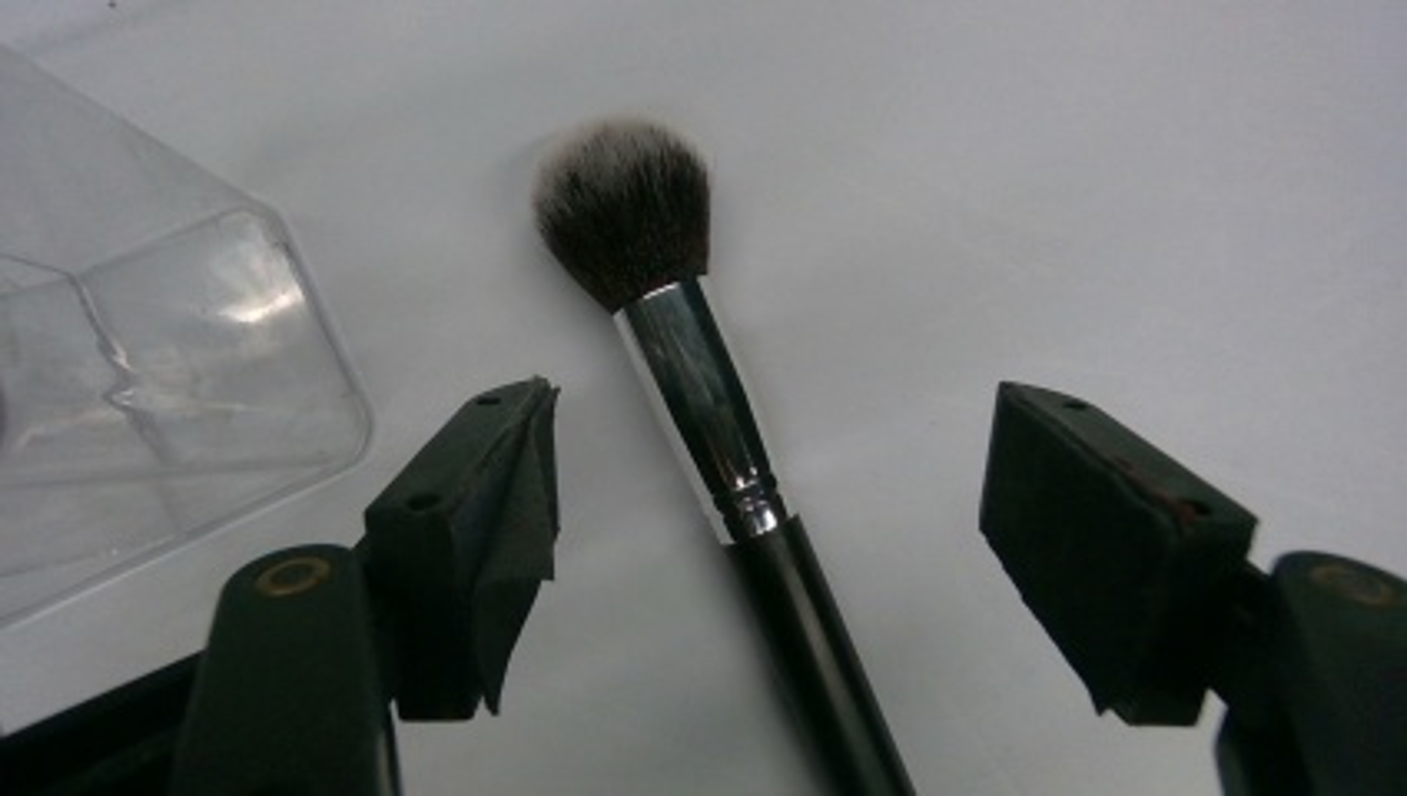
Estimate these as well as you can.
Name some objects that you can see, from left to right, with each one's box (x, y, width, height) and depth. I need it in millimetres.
1. clear plastic container: [0, 46, 368, 578], 148 mm
2. black makeup brush: [534, 119, 379, 677], 134 mm

